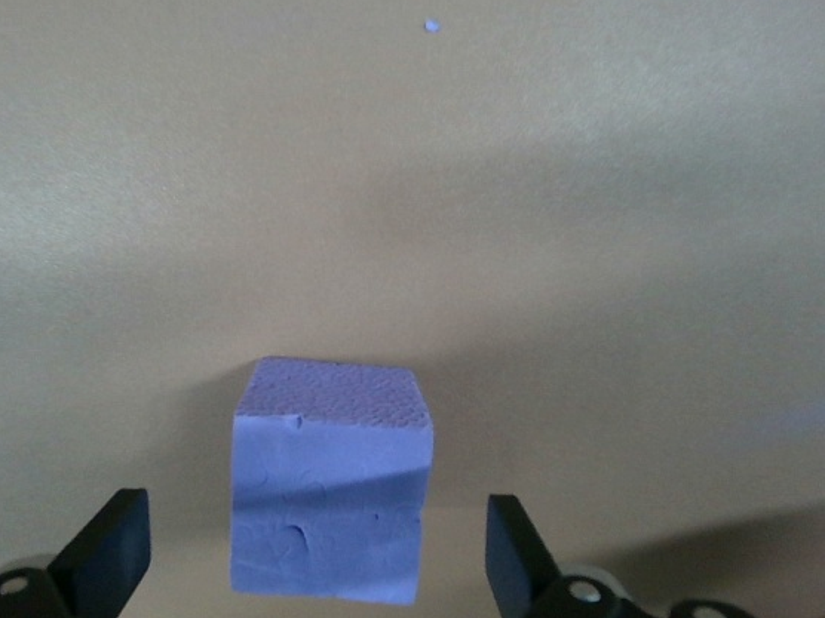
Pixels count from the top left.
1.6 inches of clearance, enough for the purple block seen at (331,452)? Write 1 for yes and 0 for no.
0

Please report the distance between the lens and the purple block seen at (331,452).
6.7 inches

